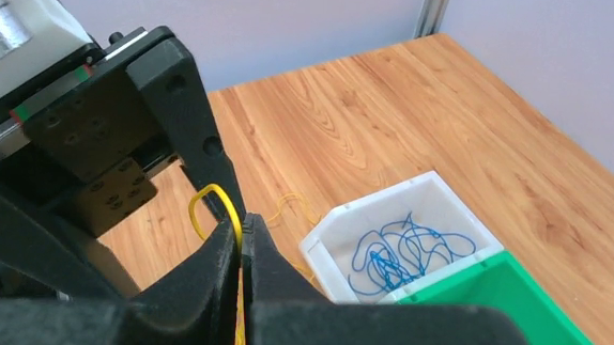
1. Suppose you stand behind the camera facing the same way. Which shoulder, left or right, is the white bin at <423, 197> farther from?
Left.
2. Would the test x > width / 2 evaluate to true for the white bin at <423, 197>?
Yes.
3. Which half of the photo should I crop off to keep the green plastic bin at <492, 284>, right or left?
Left.
